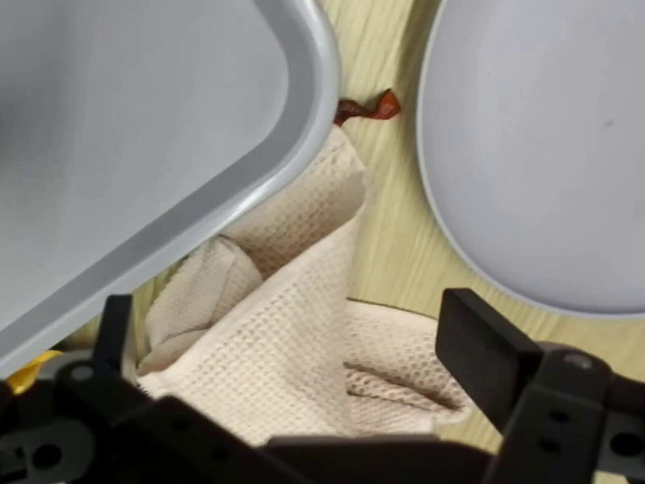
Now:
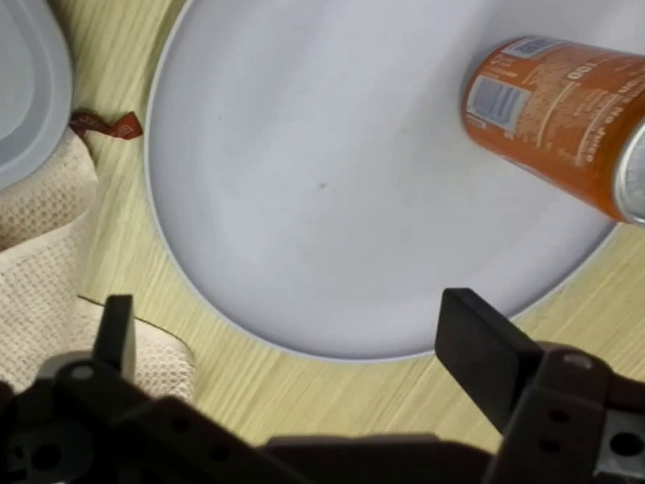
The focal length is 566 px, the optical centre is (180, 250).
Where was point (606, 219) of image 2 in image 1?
out of view
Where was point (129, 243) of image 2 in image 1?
[388, 230]
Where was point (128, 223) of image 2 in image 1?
[386, 209]
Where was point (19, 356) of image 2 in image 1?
[312, 367]
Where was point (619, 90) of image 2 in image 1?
out of view
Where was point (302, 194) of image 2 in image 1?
[585, 137]
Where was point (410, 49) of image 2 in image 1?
out of view
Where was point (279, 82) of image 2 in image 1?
[557, 18]
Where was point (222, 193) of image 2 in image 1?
[493, 155]
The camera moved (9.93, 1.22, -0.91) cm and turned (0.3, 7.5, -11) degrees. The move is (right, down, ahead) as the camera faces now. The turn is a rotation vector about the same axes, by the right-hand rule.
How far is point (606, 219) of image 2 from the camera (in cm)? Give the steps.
In image 1: out of view, so can't triangulate
Depth by eye ≈ 31.7 cm
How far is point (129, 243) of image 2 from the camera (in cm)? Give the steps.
In image 1: (388, 230)
Lens distortion: small
With the camera's turn undone = (388, 230) rotated by (-0.3, -7.5, 11) degrees = (307, 265)
Parallax in x = 307 - 129 = 178 px
Pixels from centre = 307 - 180 = 127 px
Depth = (focal length × move right - pixels from centre × move ahead) / parallax = (566 × 9.93 - 127 × (-0.91)) / 178 = (5620.38 - (-115.57)) / 178 = 5735.95 / 178 = 32.2 cm
